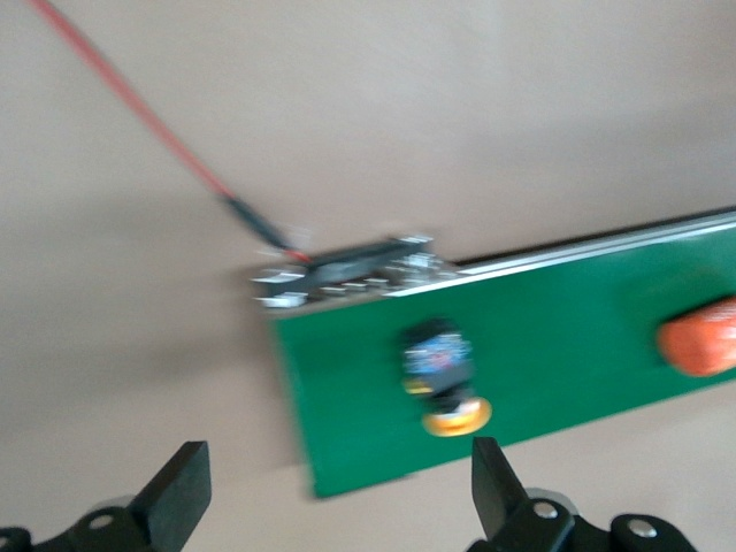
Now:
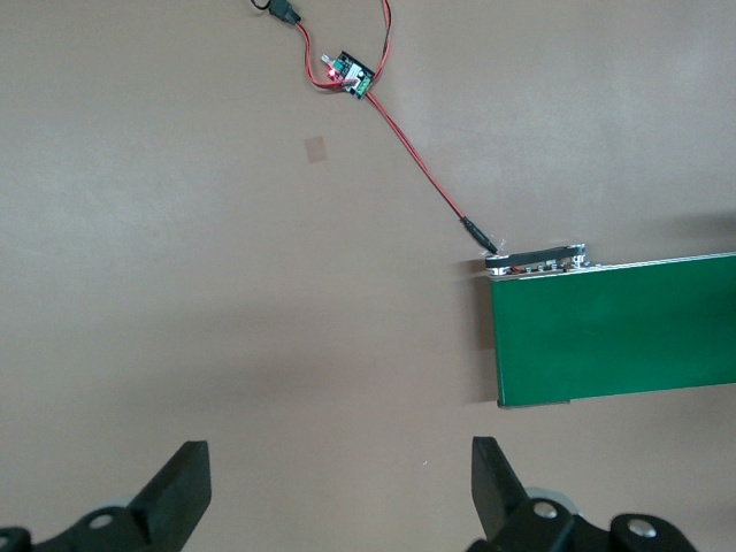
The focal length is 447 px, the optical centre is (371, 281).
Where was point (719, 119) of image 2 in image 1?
[613, 27]
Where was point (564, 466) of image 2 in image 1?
[417, 517]
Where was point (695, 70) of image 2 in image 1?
out of view
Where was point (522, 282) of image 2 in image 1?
[328, 315]
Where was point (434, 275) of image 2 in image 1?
[193, 296]
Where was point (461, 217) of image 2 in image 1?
[224, 195]
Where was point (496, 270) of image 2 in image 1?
[283, 300]
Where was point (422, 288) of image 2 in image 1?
[176, 318]
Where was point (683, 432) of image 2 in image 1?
[555, 450]
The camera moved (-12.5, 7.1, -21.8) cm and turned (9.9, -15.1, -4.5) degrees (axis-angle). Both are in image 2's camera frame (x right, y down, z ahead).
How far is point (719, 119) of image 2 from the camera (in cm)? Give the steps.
Match in image 1: (613, 27)
Lens distortion: small
With the camera's turn undone = (613, 27) rotated by (-9.9, 15.1, 4.5) degrees = (784, 107)
Parallax in x = 784 - 719 = 65 px
Pixels from centre = 784 - 371 = 413 px
Depth = (focal length × move right - pixels from centre × move ahead) / parallax = (447 × (-12.5) - 413 × (-21.8)) / 65 = (-5587.5 - (-9003.4)) / 65 = 3415.9 / 65 = 52.6 cm
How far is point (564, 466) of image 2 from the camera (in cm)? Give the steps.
Match in image 1: (417, 517)
Lens distortion: small
With the camera's turn undone = (417, 517) rotated by (-9.9, 15.1, 4.5) degrees = (530, 656)
Parallax in y = 656 - 466 = 190 px
Pixels from centre = 656 - 281 = 375 px
Depth = (focal length × move down - pixels from centre × move ahead) / parallax = (447 × 7.1 - 375 × (-21.8)) / 190 = (3173.7 - (-8175)) / 190 = 11348.7 / 190 = 59.7 cm
